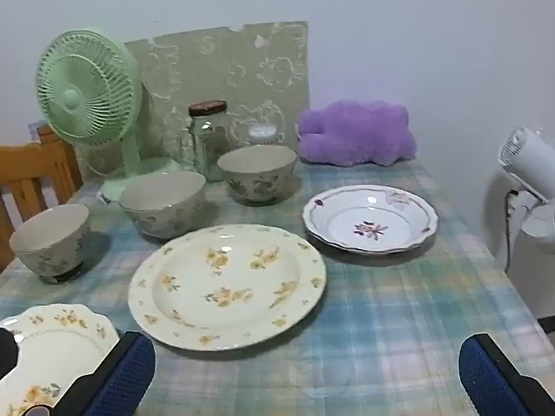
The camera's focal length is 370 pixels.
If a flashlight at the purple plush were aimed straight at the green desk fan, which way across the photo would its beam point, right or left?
left
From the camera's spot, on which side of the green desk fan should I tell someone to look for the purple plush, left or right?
right
